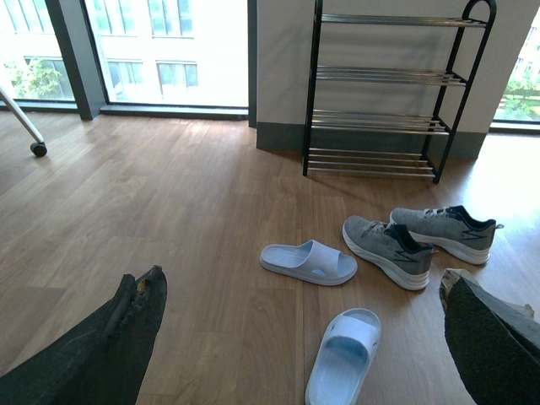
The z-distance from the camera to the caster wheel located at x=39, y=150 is 54.8 inches.
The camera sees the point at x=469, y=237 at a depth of 31.8 inches.
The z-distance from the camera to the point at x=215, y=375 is 24.0 inches.
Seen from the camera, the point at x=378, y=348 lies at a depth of 25.5 inches.
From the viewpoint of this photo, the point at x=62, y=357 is 2.6 inches away.
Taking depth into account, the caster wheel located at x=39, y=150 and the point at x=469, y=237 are 62.6 inches apart.
